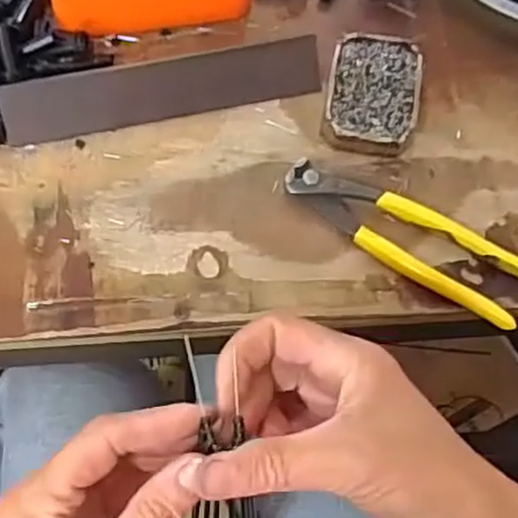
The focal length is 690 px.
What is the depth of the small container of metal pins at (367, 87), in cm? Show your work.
Opposite edges: (373, 34), (373, 154)
Actual size ≈ 8.2 cm
Size in pixels = 154 - 34 = 120 px
Depth = focal length · actual size / size in pixels = 690 · 8.2 / 120 = 47.1 cm
